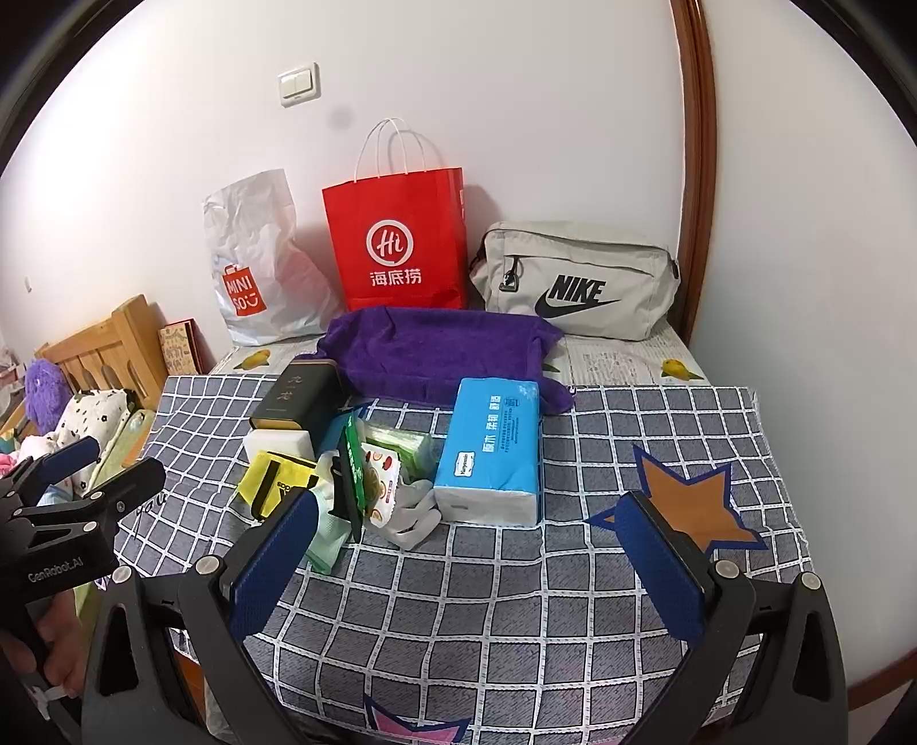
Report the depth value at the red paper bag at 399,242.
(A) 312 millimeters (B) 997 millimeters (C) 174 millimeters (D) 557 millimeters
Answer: D
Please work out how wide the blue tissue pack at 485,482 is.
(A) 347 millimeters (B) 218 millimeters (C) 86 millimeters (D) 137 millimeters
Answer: C
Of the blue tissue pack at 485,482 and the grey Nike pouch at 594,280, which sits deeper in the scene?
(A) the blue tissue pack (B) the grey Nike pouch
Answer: B
